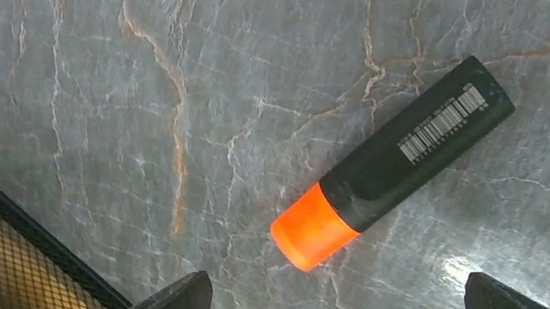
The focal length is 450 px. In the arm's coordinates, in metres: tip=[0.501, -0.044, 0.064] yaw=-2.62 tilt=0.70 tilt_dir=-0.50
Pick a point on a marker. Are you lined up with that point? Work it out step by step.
Marker: pixel (467, 104)
Going straight down, the gripper lands at: (382, 239)
Gap right in the image ≈ 0.033 m
Gap up in the image ≈ 0.056 m
Image right, in the arm's axes = (cos(yaw), sin(yaw)) = (cos(-2.62), sin(-2.62)) = (-0.867, -0.498)
Image up, in the arm's axes = (-sin(yaw), cos(yaw)) = (0.498, -0.867)
Move = gap right * image right + gap up * image up = 0.033 * (-0.867, -0.498) + 0.056 * (0.498, -0.867) = (-0.001, -0.065) m
Goal = tip + move = (0.501, -0.044) + (-0.001, -0.065) = (0.500, -0.109) m
Length of the move = sqrt((-0.001)^2 + (-0.065)^2) = 0.065 m
Lined up (within 0.02 m)? 0.065 >= 0.02, so no
